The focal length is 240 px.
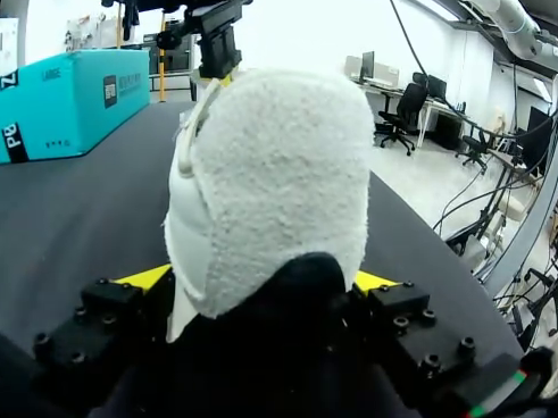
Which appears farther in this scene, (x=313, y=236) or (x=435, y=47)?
(x=435, y=47)

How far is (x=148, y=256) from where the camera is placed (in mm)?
145

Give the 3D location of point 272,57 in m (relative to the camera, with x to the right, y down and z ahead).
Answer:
(-0.045, -1.952, 2.655)

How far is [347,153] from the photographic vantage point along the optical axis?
6.2cm

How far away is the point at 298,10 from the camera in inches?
91.71

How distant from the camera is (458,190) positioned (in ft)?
7.080

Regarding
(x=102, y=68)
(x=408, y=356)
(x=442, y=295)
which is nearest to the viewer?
(x=408, y=356)

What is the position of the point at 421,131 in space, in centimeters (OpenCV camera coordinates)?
(221.7, -111.9, 307.1)

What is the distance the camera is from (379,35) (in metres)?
2.720

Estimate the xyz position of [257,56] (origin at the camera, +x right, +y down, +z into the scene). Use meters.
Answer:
(-0.235, -1.944, 2.603)

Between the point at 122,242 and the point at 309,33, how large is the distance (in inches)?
134.22

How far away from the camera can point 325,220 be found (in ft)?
0.218

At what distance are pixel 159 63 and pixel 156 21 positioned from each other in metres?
0.704

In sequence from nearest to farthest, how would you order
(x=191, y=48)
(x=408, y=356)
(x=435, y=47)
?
(x=408, y=356)
(x=191, y=48)
(x=435, y=47)

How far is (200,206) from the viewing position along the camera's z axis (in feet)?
0.211

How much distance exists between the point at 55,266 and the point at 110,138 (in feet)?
0.962

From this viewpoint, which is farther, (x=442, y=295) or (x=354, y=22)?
(x=354, y=22)

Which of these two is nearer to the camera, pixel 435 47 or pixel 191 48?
pixel 191 48

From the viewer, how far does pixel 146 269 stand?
5.30 inches

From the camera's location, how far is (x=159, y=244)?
155mm

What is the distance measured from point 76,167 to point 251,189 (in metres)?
0.309

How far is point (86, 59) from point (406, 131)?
3339 millimetres

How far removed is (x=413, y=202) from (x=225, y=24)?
2018 mm
